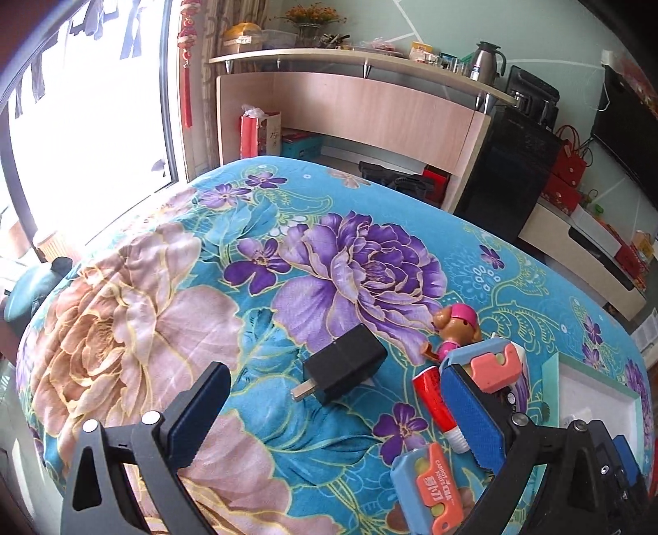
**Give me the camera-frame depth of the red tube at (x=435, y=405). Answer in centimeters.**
16.4 centimeters

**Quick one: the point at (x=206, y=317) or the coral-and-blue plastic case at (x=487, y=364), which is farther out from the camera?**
The point at (x=206, y=317)

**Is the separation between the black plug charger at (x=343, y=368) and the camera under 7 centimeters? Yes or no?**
No

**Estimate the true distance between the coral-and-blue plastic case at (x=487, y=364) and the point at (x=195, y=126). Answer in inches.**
60.2 inches

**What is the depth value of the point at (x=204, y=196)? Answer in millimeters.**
318 millimeters

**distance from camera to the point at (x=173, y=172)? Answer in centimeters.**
119.8 centimeters

